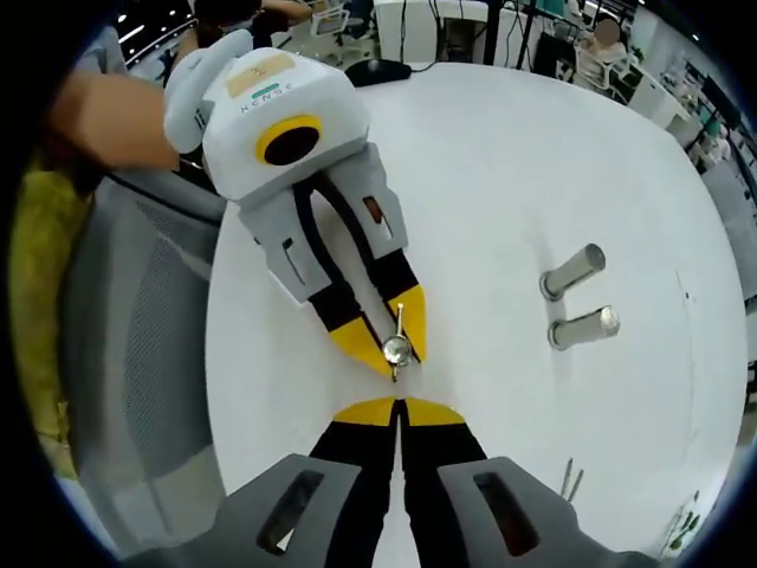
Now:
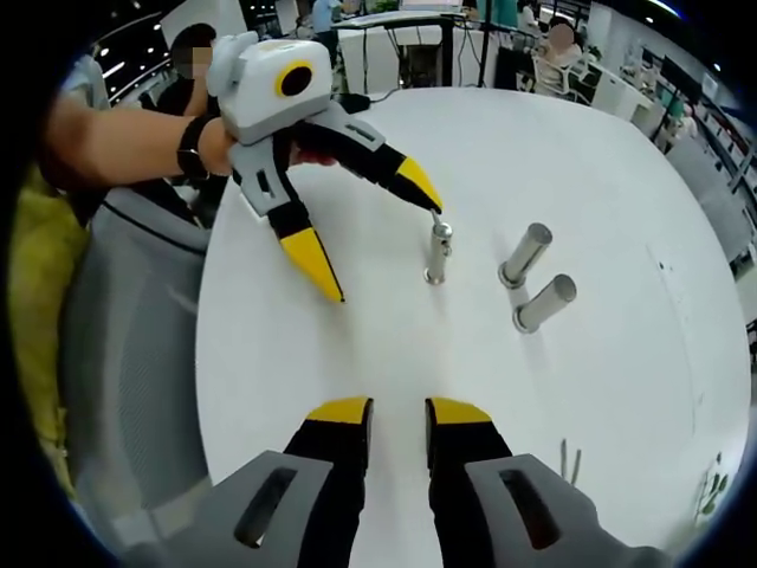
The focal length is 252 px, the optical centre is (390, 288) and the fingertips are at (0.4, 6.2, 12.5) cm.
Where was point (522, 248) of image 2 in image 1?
[572, 267]
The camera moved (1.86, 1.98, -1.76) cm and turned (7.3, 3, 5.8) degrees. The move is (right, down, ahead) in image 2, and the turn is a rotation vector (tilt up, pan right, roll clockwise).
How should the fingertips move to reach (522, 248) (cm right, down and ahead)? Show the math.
Match in image 1: (572, 267)
Lens distortion: too large to triangulate
Depth ≈ 16.2 cm
Right of the camera ≈ 9.5 cm
Down from the camera ≈ -2.9 cm
From the fingertips = (right, down, depth) - fingertips = (9.5, -2.9, 16.2) - (0.4, 6.2, 12.5) = (9.1, -9.1, 3.7) cm
Between the fingers? no
